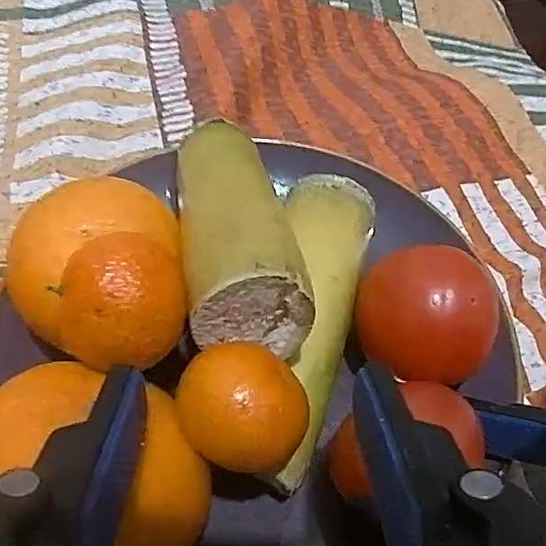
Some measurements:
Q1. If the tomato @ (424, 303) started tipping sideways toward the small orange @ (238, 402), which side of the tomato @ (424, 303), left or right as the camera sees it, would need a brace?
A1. left

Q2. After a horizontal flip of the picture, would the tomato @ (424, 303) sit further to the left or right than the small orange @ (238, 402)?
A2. left

